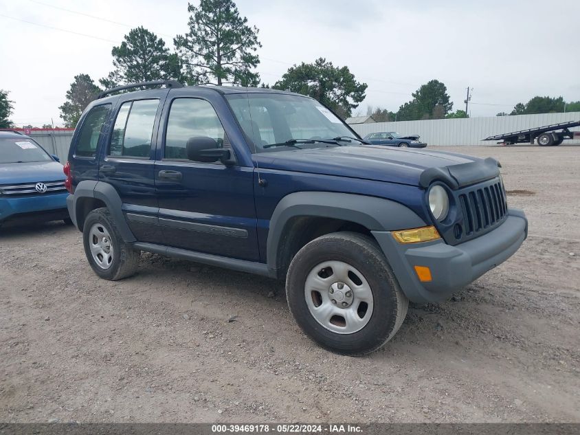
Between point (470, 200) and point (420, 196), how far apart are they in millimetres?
540

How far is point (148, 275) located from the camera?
17.5 feet

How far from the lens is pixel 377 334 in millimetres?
3123

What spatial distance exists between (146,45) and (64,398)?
44.6 metres

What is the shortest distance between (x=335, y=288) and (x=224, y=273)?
226 cm

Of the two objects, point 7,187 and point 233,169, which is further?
point 7,187

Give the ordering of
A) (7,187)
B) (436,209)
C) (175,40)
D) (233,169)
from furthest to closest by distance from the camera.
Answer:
(175,40) → (7,187) → (233,169) → (436,209)

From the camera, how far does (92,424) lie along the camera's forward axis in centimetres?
269

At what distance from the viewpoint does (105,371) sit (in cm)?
326

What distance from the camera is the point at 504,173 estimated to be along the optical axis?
1463 centimetres

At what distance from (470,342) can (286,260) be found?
4.89ft

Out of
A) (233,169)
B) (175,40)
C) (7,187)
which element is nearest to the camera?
(233,169)

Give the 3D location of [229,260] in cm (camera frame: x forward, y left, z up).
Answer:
(399, 51, -36)

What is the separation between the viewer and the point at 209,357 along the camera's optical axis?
11.2 feet

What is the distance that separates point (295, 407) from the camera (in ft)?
9.12

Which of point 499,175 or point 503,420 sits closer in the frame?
point 503,420

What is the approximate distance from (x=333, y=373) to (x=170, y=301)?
202 cm

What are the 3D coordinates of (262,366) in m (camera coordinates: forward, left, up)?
(3.26, 0.19, -1.03)

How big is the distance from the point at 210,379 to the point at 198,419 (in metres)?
0.43

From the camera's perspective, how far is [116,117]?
4978mm

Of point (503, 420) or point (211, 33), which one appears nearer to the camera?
point (503, 420)

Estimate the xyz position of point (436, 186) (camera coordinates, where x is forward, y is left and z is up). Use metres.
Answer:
(3.10, -0.97, 0.20)

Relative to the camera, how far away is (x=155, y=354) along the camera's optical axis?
348 cm
